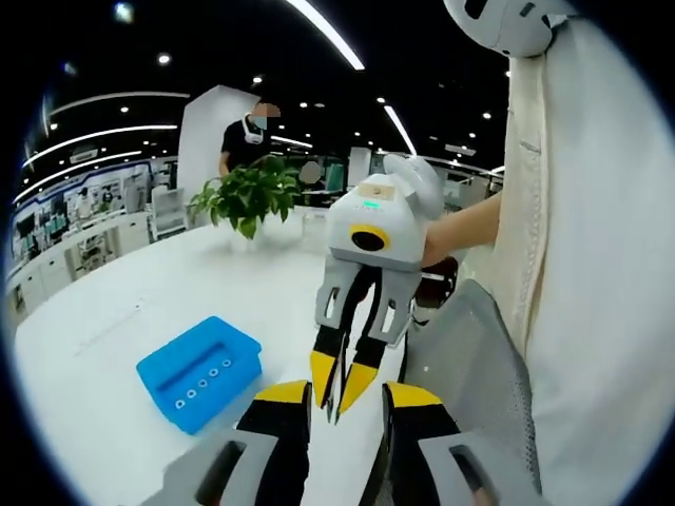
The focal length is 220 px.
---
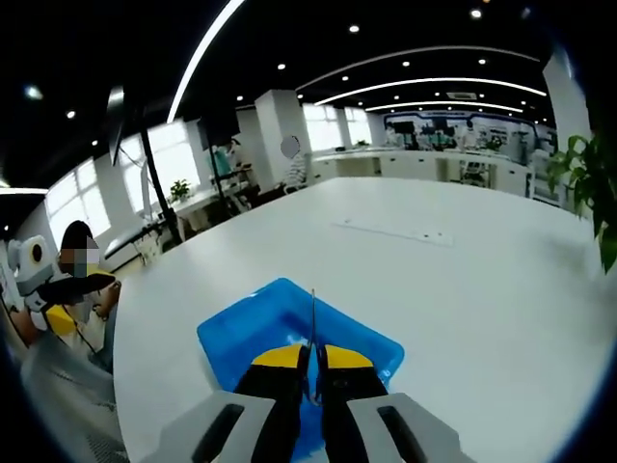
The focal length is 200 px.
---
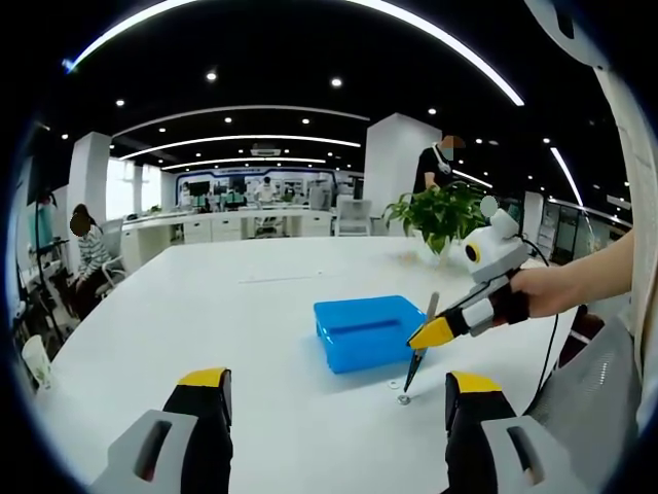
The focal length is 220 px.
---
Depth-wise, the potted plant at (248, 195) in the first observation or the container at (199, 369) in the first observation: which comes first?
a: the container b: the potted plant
a
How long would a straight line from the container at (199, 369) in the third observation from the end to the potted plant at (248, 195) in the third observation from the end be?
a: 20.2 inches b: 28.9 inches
a
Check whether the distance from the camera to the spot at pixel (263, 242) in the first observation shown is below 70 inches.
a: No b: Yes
b
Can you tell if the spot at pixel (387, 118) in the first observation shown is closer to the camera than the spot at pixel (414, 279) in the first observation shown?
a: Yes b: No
b
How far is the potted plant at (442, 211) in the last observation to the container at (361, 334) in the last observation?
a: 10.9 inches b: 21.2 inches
b
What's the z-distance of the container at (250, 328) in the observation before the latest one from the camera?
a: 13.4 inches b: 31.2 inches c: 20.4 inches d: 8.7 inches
d
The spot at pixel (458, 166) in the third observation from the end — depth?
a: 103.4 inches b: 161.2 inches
b
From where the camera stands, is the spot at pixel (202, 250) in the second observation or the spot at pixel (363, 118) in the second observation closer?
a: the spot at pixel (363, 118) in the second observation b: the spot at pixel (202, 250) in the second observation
b
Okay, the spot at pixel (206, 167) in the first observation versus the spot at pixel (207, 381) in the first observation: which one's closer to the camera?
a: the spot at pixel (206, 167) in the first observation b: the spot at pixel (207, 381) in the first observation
b
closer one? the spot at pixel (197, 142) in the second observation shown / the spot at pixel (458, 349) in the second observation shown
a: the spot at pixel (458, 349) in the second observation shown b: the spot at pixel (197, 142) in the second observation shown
a
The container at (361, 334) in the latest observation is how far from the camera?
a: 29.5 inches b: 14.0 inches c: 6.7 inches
b
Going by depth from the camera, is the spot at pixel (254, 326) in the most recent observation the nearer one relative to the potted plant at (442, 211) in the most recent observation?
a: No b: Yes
b
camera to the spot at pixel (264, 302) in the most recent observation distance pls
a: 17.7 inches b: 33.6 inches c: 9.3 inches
a
